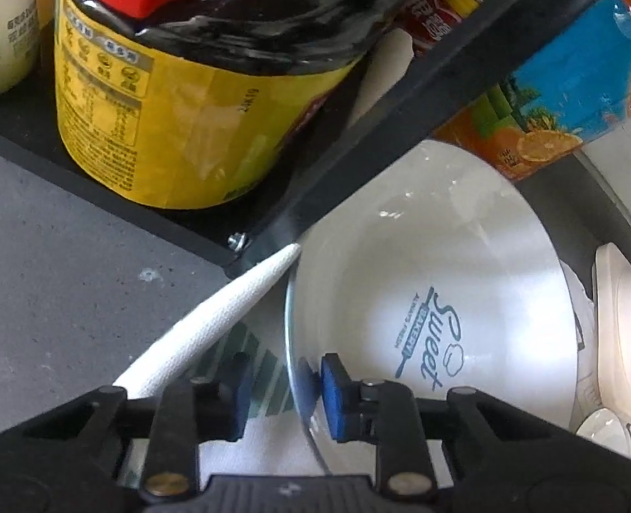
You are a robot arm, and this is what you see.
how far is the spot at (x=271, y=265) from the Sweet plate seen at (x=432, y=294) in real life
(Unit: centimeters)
12

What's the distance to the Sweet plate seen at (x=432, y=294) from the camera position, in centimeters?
22

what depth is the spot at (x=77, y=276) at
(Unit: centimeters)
14

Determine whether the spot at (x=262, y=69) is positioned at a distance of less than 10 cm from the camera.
Yes

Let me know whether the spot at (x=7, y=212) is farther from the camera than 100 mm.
Yes

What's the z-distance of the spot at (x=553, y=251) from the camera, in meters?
0.23

